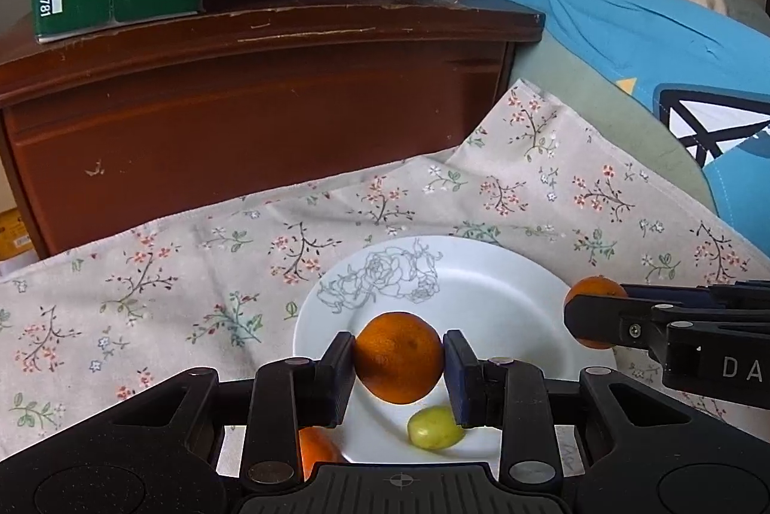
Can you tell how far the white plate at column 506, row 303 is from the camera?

31.5 cm

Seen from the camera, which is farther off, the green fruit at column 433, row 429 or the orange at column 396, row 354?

the green fruit

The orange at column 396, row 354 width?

3.0 cm

